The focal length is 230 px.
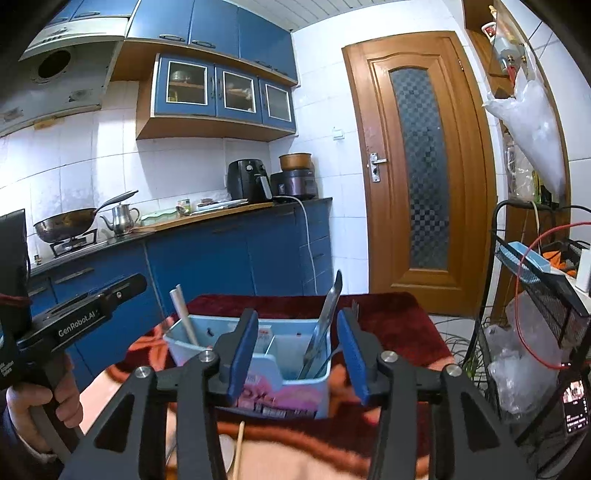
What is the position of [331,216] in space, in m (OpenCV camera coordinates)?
(0.256, -0.291, 1.603)

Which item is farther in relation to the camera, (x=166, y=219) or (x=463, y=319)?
(x=463, y=319)

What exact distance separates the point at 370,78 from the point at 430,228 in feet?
3.323

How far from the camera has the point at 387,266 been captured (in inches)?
54.16

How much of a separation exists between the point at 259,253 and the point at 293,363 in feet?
2.849

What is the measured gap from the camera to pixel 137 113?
84.3cm

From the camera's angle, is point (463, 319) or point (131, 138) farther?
point (463, 319)

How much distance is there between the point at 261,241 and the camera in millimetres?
1101

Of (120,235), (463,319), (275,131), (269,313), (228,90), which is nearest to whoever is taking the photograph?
(269,313)

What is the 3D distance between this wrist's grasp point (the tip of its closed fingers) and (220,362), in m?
0.062

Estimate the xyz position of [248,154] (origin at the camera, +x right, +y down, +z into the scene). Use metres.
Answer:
(-0.362, -0.776, 1.581)

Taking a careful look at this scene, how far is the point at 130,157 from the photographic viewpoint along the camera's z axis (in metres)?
0.910

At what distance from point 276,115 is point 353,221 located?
92.5 cm

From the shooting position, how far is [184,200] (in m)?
1.198

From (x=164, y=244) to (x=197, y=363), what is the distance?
0.773m

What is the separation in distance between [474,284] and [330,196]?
1.152 meters

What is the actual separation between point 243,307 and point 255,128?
1.240m

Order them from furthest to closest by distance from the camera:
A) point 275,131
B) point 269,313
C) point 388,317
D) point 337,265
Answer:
point 337,265, point 275,131, point 269,313, point 388,317

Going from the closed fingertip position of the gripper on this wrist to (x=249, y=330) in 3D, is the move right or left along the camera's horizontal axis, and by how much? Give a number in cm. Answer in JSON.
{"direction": "left", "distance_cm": 2.3}

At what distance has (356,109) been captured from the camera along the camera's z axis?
46.69 inches

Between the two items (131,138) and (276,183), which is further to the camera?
(276,183)

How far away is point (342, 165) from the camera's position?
1440 millimetres

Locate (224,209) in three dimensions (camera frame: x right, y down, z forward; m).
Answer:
(-0.294, -0.191, 0.883)

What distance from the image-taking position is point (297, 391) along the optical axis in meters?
0.201

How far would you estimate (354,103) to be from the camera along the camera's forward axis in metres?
1.185

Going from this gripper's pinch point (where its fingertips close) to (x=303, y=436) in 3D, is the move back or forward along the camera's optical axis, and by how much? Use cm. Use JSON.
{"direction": "forward", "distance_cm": 5.9}

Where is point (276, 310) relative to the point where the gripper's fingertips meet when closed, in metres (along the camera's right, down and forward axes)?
(-0.043, 0.080, 0.352)
